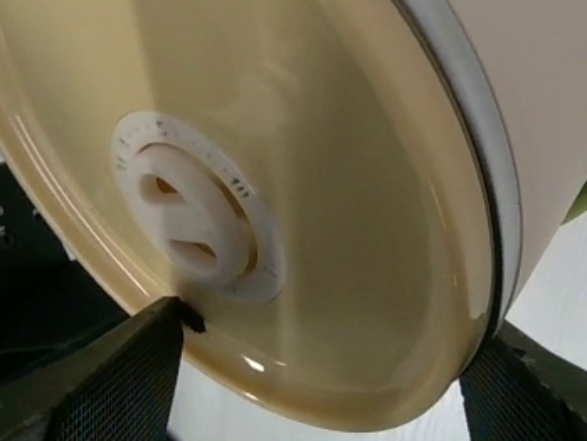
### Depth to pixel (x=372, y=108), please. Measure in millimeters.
76

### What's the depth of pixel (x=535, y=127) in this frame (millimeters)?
87

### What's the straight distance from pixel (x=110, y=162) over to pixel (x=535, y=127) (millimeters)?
80

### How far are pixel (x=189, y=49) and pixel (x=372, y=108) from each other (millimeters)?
30

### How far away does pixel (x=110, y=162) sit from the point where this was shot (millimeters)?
129

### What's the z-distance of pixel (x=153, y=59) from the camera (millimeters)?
99

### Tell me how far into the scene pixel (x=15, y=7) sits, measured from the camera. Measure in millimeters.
116

